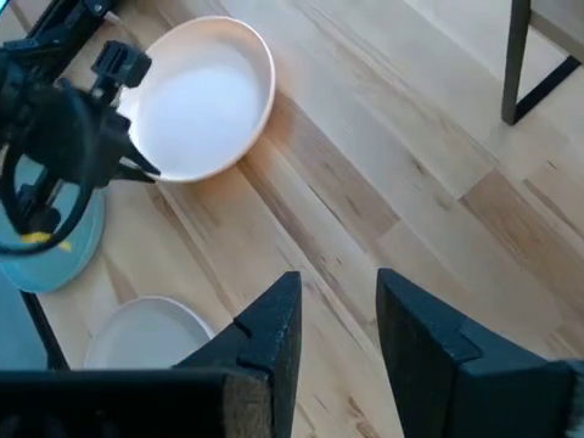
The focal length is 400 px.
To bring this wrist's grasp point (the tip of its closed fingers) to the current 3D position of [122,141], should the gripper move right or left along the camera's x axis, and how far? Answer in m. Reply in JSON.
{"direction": "left", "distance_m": 0.145}

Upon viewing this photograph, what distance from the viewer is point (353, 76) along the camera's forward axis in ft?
1.22

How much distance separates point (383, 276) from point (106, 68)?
0.32 m

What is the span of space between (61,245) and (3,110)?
26.3 cm

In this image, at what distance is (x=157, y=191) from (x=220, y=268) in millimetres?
122

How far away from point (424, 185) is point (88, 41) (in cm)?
47.6

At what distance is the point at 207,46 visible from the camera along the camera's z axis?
1.463ft

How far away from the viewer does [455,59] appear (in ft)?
1.11

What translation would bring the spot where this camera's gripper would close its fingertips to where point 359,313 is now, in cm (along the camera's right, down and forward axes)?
(4.6, 6.4, 23.7)

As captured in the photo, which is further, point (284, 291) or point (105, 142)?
point (105, 142)

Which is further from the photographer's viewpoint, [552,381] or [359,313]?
[359,313]

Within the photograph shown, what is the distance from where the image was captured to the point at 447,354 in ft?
0.21

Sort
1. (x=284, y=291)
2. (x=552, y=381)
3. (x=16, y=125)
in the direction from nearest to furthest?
(x=552, y=381), (x=284, y=291), (x=16, y=125)

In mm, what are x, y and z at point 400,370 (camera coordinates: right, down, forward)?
(23, 33, 84)

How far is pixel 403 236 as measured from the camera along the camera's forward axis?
33.8 centimetres

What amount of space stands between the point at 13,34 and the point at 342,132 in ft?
1.80

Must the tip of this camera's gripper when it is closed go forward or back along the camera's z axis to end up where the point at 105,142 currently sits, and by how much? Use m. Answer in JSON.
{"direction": "forward", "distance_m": 0.183}

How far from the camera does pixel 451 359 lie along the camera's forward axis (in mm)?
62

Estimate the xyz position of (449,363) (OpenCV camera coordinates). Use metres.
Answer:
(0.025, 0.023, 0.063)

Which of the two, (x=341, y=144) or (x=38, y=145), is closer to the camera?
(x=38, y=145)

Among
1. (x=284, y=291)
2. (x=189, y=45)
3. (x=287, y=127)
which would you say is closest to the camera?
(x=284, y=291)

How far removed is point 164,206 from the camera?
0.45 metres

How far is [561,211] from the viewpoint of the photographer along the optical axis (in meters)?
0.29

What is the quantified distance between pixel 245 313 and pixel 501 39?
351mm

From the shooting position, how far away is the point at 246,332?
0.07 m

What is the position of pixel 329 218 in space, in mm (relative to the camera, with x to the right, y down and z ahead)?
(35, -1, 367)

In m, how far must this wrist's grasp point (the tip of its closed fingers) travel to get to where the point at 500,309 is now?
0.25
